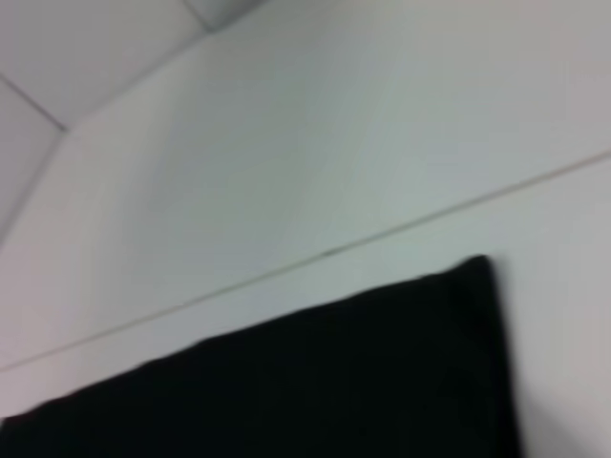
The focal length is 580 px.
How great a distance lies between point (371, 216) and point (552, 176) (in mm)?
131

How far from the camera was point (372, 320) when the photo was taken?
1.206 ft

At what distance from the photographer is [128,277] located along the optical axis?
0.619 meters

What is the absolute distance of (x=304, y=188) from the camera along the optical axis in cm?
51.8

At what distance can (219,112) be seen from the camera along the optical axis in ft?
2.444

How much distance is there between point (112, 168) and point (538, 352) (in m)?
0.712

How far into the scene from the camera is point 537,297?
312 mm

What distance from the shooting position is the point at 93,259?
0.702 m

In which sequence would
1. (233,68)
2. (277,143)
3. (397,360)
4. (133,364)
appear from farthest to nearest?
(233,68), (277,143), (133,364), (397,360)

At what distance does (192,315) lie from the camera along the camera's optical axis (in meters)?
0.500

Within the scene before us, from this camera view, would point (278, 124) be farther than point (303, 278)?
Yes

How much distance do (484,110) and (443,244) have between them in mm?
123

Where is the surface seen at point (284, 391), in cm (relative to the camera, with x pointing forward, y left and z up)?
(37.5, 1.8, -10.4)

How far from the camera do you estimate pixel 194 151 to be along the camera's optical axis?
71.7cm

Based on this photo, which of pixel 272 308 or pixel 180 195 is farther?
pixel 180 195

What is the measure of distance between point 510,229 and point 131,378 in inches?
13.01

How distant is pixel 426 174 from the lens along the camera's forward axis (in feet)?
1.408

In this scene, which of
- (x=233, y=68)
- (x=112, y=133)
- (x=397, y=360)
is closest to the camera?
(x=397, y=360)

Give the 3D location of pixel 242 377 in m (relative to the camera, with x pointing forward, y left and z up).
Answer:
(0.409, 0.049, -0.103)

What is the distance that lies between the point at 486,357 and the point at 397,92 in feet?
0.952

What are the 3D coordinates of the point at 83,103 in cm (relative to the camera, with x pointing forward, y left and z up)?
(105.8, 41.3, 23.1)

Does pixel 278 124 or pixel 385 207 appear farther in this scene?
pixel 278 124

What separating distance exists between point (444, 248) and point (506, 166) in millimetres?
71
